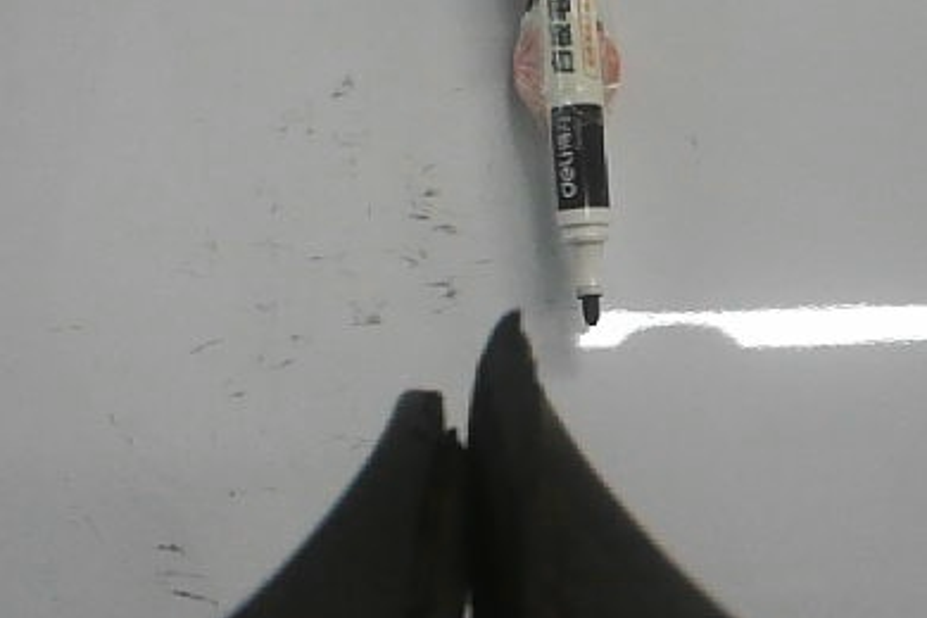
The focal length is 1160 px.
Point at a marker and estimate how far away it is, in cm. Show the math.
Position in the image: (566, 55)
Opposite edges: (514, 70), (616, 70)
Apparent size = 616 - 514 = 102 px
Physical size ≈ 2.8 cm
Depth = focal length × physical size / apparent size = 1160 × 2.8 / 102 = 31.8 cm
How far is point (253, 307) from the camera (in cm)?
32.7
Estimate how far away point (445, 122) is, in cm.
33.5
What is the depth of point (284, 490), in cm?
31.8
